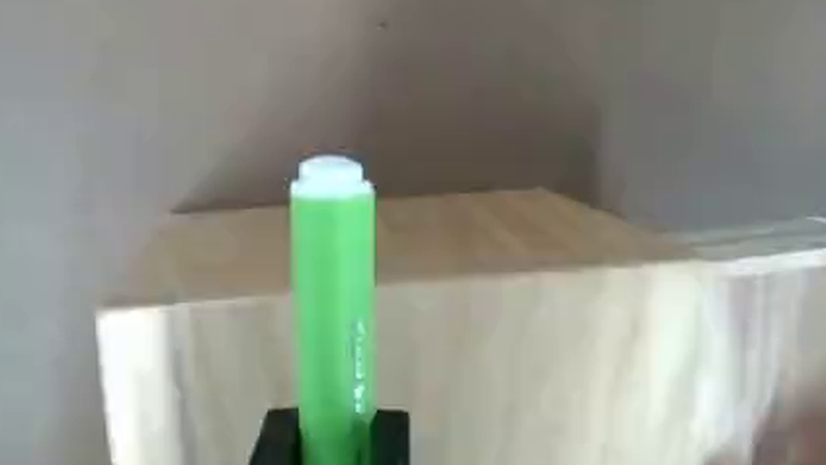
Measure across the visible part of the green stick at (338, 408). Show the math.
Real size ≈ 1.4 cm
Edge pixels: (297, 408), (371, 408)
Size in the image = 371 − 297 = 74 px
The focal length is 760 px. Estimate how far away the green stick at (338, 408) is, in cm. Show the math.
Depth = focal length × real size / size in the image = 760 × 1.4 / 74 = 14.4 cm
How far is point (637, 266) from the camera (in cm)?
32.2
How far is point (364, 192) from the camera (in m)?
0.142
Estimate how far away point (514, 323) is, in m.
0.320
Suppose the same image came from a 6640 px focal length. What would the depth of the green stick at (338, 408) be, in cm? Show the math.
Depth = focal length × real size / size in the image = 6640 × 1.4 / 74 = 125.6 cm
